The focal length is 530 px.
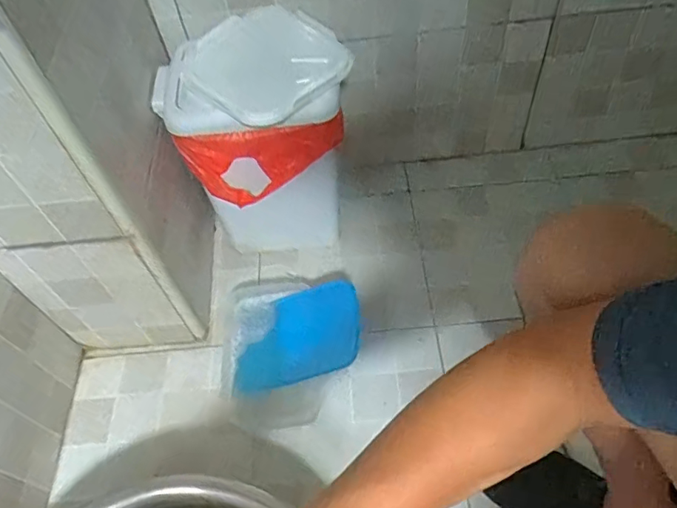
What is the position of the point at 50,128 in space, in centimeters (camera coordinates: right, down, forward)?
(-28.5, -12.4, 52.2)

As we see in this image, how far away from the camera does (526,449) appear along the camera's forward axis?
1.202 ft

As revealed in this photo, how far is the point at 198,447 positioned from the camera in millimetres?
768

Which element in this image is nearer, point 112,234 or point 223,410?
point 112,234

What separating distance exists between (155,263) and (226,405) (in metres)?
0.24

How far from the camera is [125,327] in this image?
2.783 ft

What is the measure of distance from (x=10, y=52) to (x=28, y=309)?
43.9cm

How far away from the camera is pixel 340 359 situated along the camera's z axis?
0.80 metres

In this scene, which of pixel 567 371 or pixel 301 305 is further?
pixel 301 305

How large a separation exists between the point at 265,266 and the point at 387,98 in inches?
19.38

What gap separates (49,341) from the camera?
0.82 meters

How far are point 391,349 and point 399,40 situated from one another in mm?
532

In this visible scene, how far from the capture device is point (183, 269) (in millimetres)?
860

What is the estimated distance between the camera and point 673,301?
0.31 m

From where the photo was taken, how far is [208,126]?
72.4cm

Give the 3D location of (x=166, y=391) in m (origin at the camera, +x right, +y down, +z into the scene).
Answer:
(-0.273, 0.218, 0.844)

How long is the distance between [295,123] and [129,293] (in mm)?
346

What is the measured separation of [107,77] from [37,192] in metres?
0.17

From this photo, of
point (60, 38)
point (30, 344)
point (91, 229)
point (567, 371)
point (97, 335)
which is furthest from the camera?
point (97, 335)

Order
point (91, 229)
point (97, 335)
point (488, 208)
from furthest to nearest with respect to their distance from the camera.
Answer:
point (488, 208) → point (97, 335) → point (91, 229)

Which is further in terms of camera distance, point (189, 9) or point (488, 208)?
point (488, 208)

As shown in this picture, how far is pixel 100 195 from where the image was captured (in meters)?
0.60

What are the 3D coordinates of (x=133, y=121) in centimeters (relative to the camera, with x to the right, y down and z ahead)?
(-27.7, -18.0, 71.2)
